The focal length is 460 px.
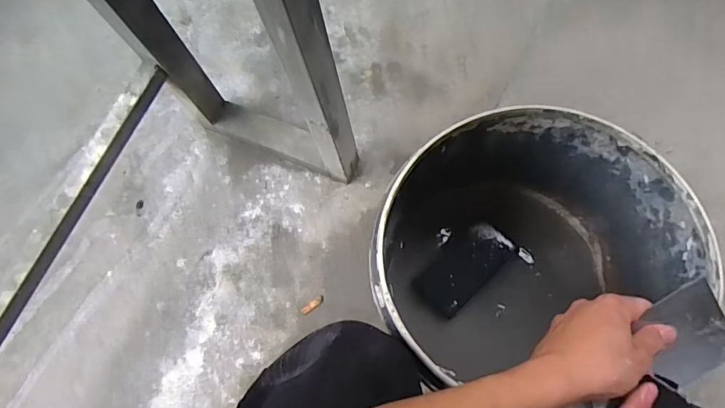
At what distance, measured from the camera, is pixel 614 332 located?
1.109ft

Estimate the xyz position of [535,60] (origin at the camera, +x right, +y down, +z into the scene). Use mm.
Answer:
(334, -277, 891)

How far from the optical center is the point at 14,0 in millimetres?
941

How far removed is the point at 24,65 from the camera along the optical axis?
97.3 centimetres

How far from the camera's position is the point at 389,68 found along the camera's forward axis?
90.0 cm

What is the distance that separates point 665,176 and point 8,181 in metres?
1.134

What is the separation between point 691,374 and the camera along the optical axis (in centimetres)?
38.0

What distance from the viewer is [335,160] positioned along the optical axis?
72.7cm

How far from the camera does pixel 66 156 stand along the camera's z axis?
2.925ft

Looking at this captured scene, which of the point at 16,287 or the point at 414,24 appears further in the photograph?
the point at 414,24

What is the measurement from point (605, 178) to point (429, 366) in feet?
0.990

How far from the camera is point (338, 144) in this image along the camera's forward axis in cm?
69.7

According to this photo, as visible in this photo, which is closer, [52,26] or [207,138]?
[207,138]

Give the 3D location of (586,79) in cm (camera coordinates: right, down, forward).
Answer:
(42.0, -23.4, 86.8)

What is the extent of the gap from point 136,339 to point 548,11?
0.982 m

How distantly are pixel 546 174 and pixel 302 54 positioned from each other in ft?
1.132

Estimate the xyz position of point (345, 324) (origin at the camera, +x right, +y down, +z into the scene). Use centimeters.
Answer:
(-1.5, 10.7, 41.2)

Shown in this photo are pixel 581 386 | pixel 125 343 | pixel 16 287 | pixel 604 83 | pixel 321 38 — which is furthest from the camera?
pixel 604 83

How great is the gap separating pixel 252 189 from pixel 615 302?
634mm

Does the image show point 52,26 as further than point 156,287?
Yes

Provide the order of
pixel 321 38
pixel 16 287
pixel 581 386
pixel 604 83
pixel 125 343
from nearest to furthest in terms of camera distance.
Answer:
pixel 581 386, pixel 321 38, pixel 16 287, pixel 125 343, pixel 604 83

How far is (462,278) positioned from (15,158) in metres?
0.933

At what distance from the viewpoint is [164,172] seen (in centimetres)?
86.6
